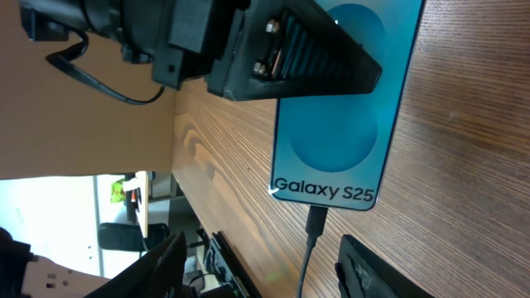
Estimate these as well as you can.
For the gripper to line up with the phone at 334,131, what vertical move in the gripper's frame is needed, in centimeters? -> 1.5 centimeters up
how far ahead along the gripper direction is the phone at 334,131
Give it in centimeters. -> 7.6 centimeters
Quick one: lateral offset from the jaws to the phone at 334,131, in centimeters? -> 4.2 centimeters right
